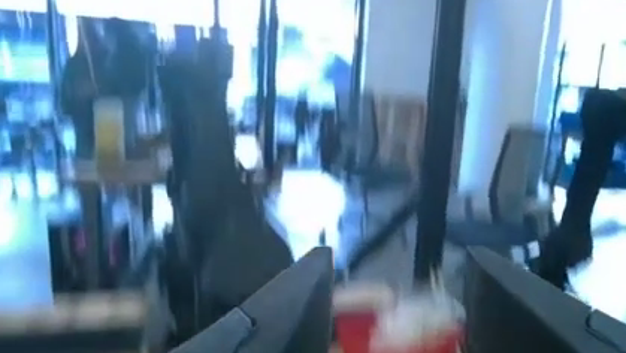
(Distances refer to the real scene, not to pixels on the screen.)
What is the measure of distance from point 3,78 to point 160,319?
3.604 metres

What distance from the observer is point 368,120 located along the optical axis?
3682 millimetres

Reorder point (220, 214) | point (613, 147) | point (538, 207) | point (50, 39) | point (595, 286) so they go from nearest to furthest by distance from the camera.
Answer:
point (220, 214) < point (613, 147) < point (538, 207) < point (595, 286) < point (50, 39)

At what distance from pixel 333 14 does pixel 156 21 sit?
4.277 feet

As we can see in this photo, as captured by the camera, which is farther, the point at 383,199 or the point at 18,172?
the point at 18,172

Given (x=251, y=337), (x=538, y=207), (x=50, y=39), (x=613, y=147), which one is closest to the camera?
(x=251, y=337)

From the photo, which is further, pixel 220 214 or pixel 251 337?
pixel 220 214

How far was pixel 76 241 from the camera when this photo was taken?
7.956ft

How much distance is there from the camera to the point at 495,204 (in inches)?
105.73

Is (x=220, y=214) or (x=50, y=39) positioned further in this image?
(x=50, y=39)

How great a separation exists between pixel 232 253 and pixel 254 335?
29.8 cm

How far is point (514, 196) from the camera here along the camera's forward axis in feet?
8.663

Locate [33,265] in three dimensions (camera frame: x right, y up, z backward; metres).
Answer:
(-1.624, -0.521, -2.982)

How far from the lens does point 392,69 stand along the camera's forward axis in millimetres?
3691

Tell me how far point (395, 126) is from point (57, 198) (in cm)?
256.6

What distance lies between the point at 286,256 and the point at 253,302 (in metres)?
0.295

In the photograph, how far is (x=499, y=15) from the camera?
3796 mm

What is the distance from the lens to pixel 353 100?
3774 mm

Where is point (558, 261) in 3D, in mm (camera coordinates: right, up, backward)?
(411, -142, -772)

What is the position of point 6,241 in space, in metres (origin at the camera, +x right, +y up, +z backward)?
(-1.990, -0.426, -3.350)

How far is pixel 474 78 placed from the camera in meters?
3.908

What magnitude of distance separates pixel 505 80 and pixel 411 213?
349.5 centimetres

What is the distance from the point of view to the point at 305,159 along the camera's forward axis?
3700mm
